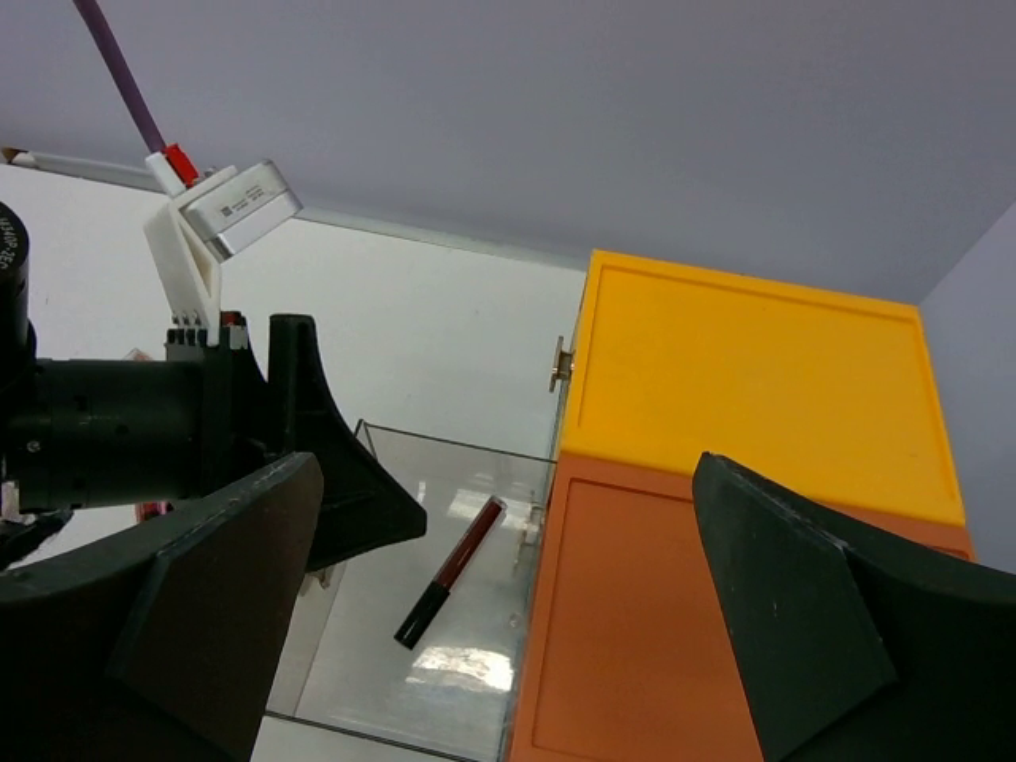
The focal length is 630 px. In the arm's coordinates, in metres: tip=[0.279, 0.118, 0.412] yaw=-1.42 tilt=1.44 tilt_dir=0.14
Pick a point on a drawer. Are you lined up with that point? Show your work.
Drawer: at (799, 381)
Going straight down, the gripper lands at: (478, 693)
Gap right in the image ≈ 0.194 m
Gap up in the image ≈ 0.151 m
Image right, in the arm's axes = (cos(yaw), sin(yaw)) = (cos(-1.42), sin(-1.42)) = (0.150, -0.989)
Image up, in the arm's axes = (-sin(yaw), cos(yaw)) = (0.989, 0.150)
Move = gap right · image right + gap up · image up = 0.194 · (0.150, -0.989) + 0.151 · (0.989, 0.150) = (0.178, -0.169) m
New position = tip + move = (0.279, 0.118) + (0.178, -0.169) = (0.457, -0.051) m
Distance to move = √(0.178² + (-0.169)²) = 0.245 m
Lined up (within 0.02 m)? 0.245 ≥ 0.02, so no
